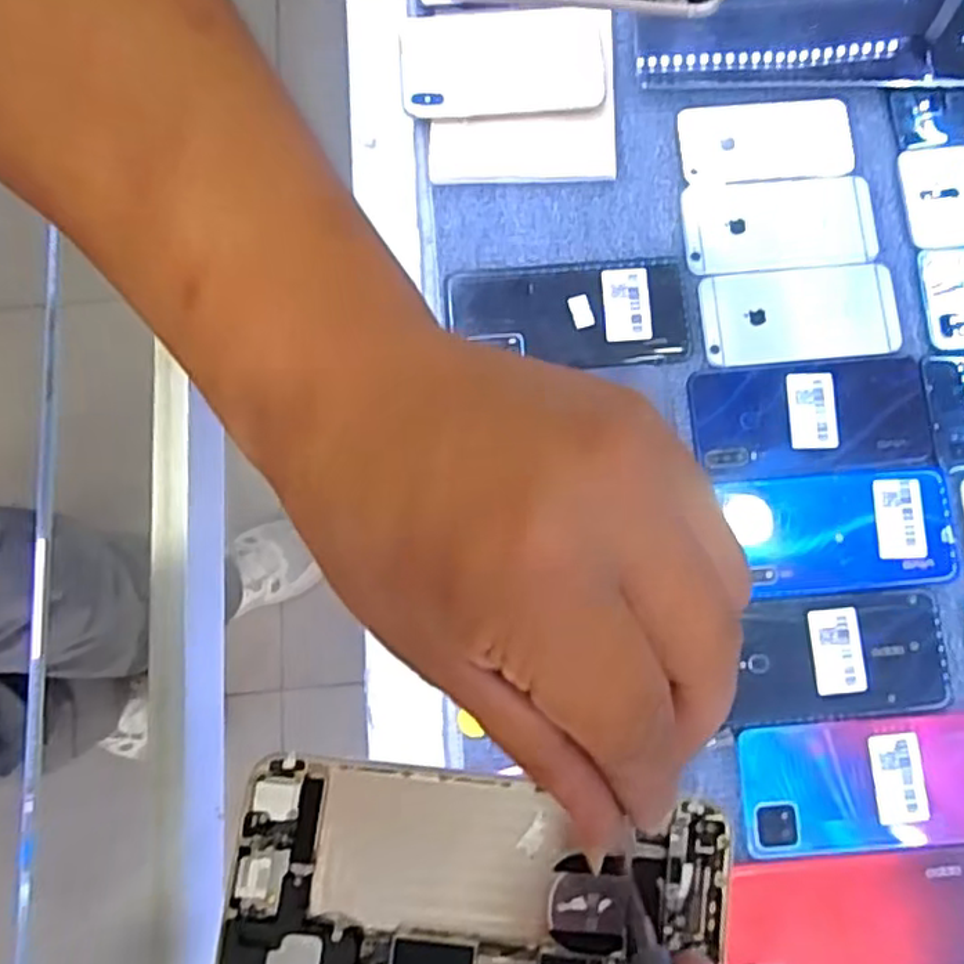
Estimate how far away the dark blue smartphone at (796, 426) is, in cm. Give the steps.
Edges: (690, 428), (929, 410)
Real size across the view ≈ 15.9 cm
Apparent size = sqrt((929 - 690)^2 + (428 - 410)^2) = 240 px
Focal length ≈ 790 px
Distance = focal length * real size / apparent size = 790 * 15.9 / 240 = 52.3 cm
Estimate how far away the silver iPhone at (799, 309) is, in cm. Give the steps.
Edges: (701, 323), (897, 308)
Real size across the view ≈ 13.5 cm
Apparent size = sqrt((897 - 701)^2 + (323 - 308)^2) = 197 px
Distance = focal length * real size / apparent size = 790 * 13.5 / 197 = 54.1 cm
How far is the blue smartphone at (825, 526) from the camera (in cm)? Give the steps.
Edges: (736, 538), (955, 519)
Real size across the view ≈ 14.2 cm
Apparent size = sqrt((955 - 736)^2 + (538 - 519)^2) = 220 px
Distance = focal length * real size / apparent size = 790 * 14.2 / 220 = 51.0 cm
